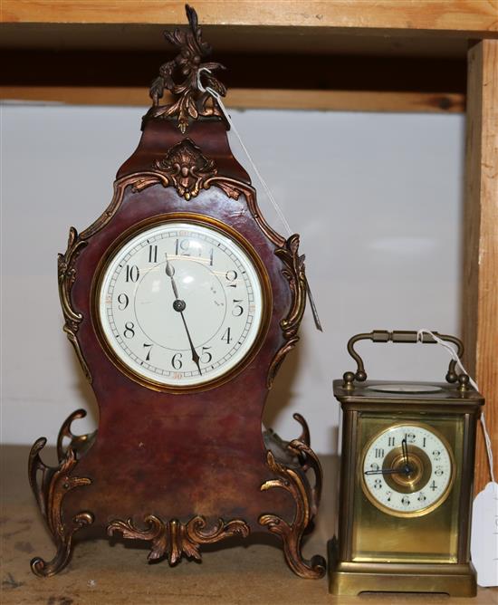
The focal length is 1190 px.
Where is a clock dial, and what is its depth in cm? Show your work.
Location: (180, 304)
Endpoints: (102, 333), (260, 273)
Size in the image = sqrt((260 - 102)**2 + (333 - 273)**2) = 169 px
True size ~ 9.2 cm
Distance from the camera = focal length * true size / size in the image = 1190 * 9.2 / 169 = 64.8 cm
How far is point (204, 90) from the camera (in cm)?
66.4
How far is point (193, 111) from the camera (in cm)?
66.1
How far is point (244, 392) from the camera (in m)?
0.655
